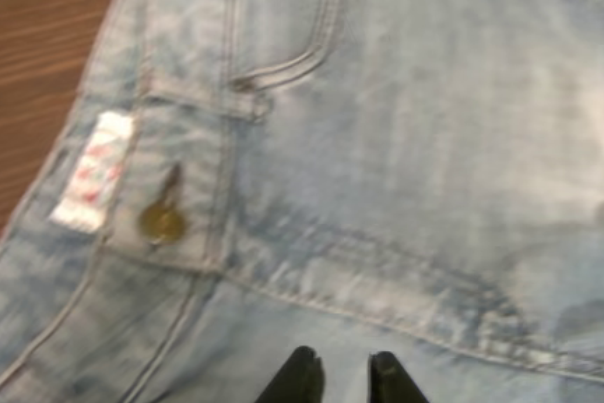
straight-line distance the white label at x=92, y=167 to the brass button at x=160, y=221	3.6cm
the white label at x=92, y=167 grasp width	1.7cm
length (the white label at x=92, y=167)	5.4cm
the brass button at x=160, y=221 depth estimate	19.0cm
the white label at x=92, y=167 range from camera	18.8cm
